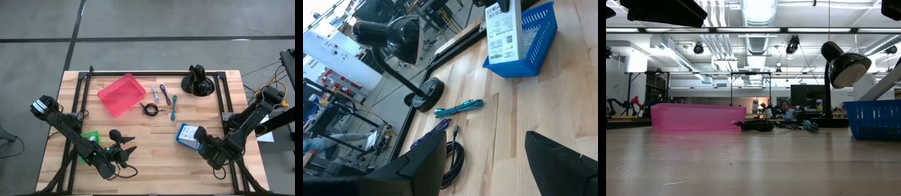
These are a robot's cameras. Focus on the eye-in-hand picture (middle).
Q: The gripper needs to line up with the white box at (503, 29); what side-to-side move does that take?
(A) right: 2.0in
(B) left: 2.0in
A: A
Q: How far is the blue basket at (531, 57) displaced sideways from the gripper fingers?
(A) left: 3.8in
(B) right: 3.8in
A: B
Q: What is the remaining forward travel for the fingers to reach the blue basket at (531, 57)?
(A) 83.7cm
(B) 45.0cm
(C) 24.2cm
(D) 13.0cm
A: C
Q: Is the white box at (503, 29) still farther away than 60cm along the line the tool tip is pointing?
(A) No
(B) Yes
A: A
